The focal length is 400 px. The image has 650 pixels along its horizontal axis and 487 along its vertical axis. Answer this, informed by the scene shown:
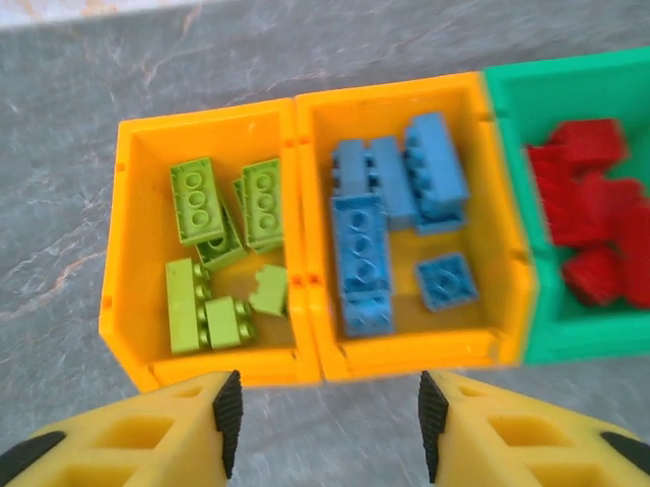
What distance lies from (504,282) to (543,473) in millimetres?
183

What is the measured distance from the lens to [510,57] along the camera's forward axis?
34.3 centimetres

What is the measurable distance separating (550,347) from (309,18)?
1.137 feet

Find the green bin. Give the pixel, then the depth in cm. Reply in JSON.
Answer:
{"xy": [579, 340], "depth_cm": 23.1}

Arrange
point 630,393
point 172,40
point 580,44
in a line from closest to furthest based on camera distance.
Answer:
point 630,393, point 580,44, point 172,40

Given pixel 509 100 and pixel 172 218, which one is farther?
pixel 172 218

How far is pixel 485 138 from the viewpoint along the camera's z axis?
0.774ft

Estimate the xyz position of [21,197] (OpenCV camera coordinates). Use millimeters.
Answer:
(-275, -38, 352)

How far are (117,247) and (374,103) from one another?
18.4 centimetres

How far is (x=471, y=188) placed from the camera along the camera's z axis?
0.858 feet

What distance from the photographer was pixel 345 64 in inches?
14.08

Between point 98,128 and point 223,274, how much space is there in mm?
196

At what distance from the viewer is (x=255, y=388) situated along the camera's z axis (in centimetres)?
28.3

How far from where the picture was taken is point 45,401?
296 mm

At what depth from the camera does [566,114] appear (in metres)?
0.28

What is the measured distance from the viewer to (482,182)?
24.1 centimetres

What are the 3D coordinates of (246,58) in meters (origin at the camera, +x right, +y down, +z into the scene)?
(-0.078, -0.171, 0.372)
